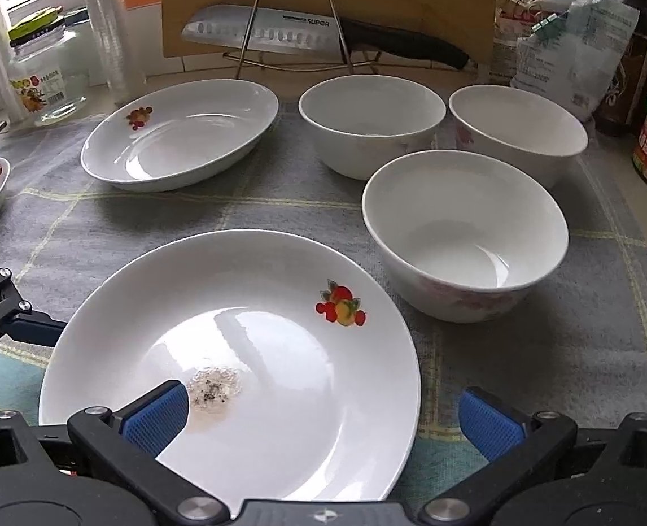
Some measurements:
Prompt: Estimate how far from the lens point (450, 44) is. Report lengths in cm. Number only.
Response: 35.7

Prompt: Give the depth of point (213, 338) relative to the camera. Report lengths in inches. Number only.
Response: 8.6

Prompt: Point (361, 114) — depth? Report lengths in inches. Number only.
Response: 13.4

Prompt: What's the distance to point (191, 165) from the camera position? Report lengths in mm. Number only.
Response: 335

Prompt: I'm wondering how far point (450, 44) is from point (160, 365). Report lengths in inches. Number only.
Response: 14.6

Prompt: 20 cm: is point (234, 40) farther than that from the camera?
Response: Yep

